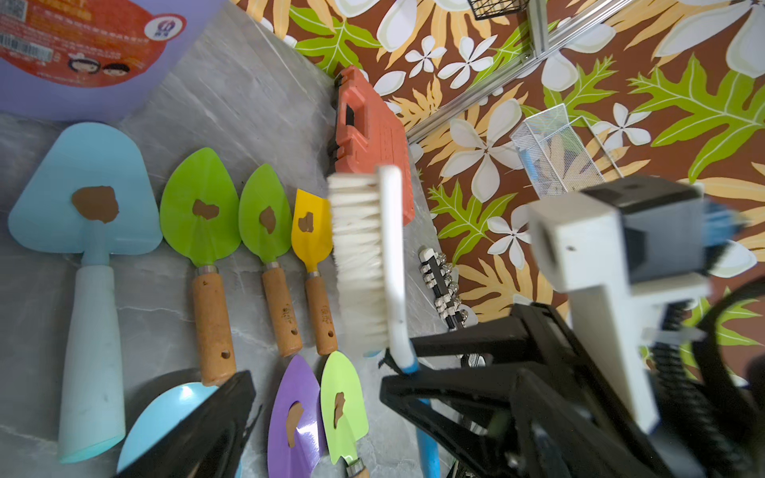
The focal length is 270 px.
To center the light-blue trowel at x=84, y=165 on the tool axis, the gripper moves 20.8 centimeters left and 4.5 centimeters up.
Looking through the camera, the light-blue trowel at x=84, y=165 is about 18.7 centimeters away.
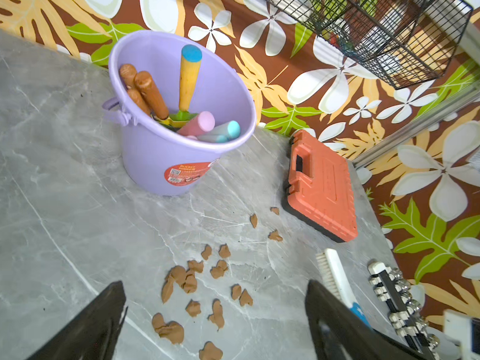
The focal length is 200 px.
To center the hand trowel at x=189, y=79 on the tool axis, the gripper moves 3.2 centimeters left and 7.7 centimeters up.
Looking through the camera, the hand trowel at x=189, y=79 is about 27.0 centimeters away.
